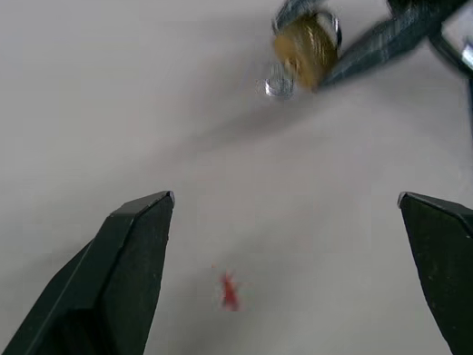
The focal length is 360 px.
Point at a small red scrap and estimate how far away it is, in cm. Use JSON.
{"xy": [230, 290], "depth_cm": 15.8}
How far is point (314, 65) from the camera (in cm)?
15.2
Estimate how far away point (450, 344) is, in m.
0.079
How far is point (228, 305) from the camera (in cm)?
15.3
